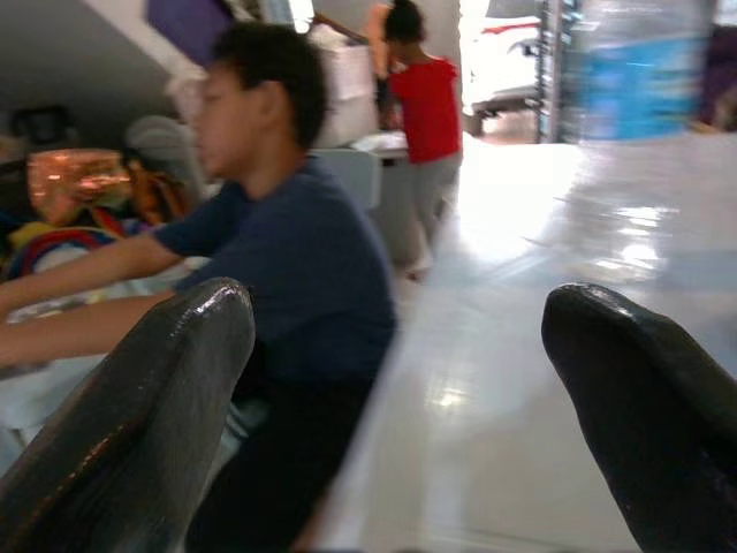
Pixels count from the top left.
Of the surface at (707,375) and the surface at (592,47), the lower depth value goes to the surface at (707,375).
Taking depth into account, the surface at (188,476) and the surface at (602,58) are 11.5 inches apart.
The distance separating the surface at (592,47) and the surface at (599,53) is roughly 0.2 inches.
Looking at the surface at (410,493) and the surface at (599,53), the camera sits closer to the surface at (410,493).
